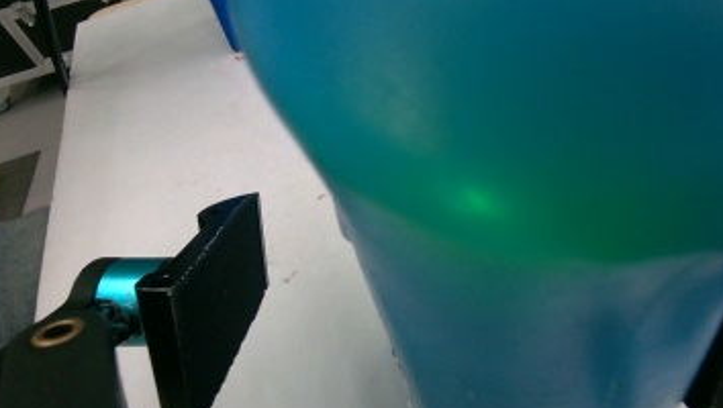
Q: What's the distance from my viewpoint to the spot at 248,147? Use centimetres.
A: Depth: 28.8 centimetres.
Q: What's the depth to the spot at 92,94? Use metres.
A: It's about 0.378 metres away.
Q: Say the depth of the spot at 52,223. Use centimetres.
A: Roughly 27.5 centimetres.
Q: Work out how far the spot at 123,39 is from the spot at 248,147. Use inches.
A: They're about 10.3 inches apart.
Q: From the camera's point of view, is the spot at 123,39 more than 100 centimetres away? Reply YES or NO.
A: NO.
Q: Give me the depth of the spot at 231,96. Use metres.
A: Roughly 0.334 metres from the viewpoint.
